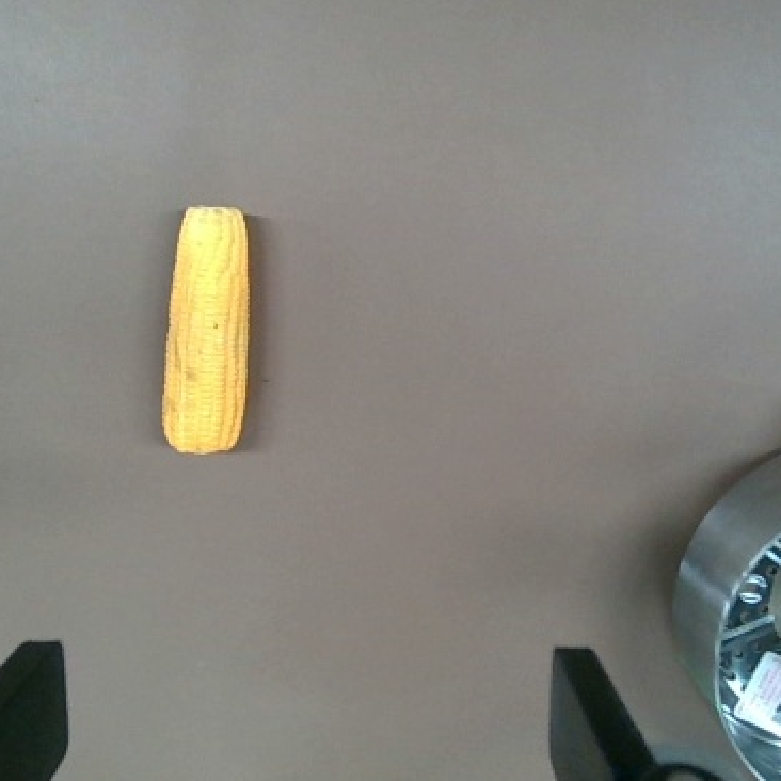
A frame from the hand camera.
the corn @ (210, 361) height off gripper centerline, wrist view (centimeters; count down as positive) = -2.3
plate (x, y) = not in frame
